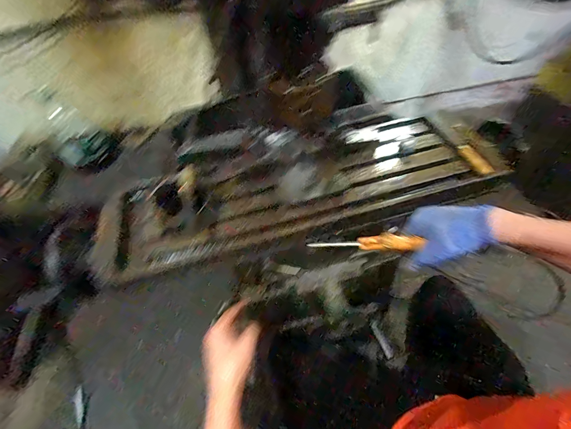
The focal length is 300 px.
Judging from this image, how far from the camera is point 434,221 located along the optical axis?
15.71 inches

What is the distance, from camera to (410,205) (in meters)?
0.58

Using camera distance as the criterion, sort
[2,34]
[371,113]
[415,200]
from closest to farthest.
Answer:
1. [415,200]
2. [371,113]
3. [2,34]

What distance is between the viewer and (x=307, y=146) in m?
0.60

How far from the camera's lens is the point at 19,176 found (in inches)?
49.62

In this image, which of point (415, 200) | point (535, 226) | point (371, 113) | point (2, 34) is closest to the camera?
point (535, 226)

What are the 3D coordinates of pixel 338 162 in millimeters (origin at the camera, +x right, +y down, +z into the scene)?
(112, -109, 618)

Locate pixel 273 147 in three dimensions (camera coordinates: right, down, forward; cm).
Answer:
(-2.4, -13.5, 59.1)

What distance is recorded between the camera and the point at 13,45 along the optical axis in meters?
1.19

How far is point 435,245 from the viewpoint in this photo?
0.39 meters

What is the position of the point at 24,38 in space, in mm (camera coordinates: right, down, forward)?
(-1048, -706, 1187)

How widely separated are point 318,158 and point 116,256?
0.43 metres

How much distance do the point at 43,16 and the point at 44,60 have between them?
0.557 feet

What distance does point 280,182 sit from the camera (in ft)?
1.97

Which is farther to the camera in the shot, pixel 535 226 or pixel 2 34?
pixel 2 34

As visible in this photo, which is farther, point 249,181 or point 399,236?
point 249,181

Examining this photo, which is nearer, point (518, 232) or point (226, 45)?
point (518, 232)

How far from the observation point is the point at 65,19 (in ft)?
3.93

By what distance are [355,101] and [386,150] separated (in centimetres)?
14.1

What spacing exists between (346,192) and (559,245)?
0.33 m

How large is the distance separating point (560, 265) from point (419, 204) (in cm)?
24.2

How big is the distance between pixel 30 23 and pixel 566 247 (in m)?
1.80

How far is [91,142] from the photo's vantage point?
1393 mm
